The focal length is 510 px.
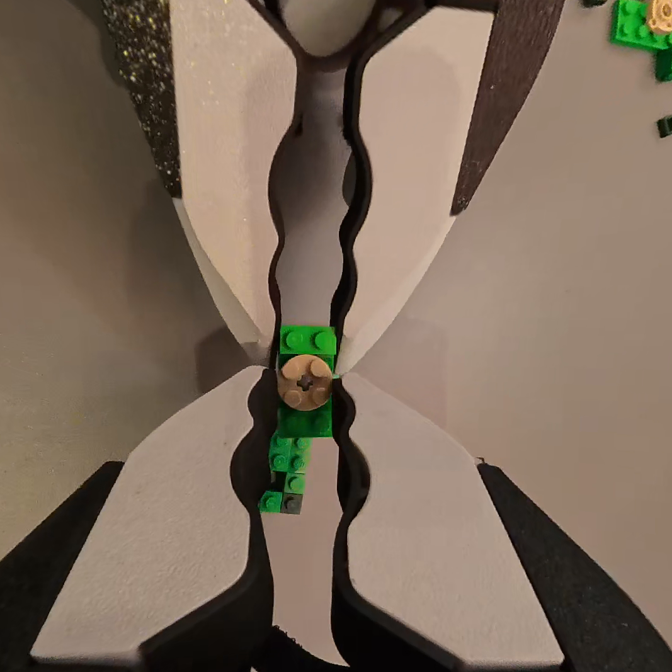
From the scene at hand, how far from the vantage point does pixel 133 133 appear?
0.185m

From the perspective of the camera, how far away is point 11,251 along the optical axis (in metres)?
0.171

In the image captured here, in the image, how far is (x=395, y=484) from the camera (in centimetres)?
8.8

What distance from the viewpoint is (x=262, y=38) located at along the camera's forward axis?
116mm

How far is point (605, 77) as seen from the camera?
0.813 ft

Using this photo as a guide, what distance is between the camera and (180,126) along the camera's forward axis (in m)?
0.120

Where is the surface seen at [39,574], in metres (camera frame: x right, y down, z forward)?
(-0.043, 0.034, 0.065)

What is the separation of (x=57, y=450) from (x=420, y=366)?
0.146 m

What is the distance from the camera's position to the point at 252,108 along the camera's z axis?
4.75 inches

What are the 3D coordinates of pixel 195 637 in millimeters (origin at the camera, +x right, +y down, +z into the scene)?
(-18, 39, 59)

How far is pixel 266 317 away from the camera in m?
0.140

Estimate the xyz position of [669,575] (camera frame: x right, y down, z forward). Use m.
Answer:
(0.174, 0.128, 0.262)

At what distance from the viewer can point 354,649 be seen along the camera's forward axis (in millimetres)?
67
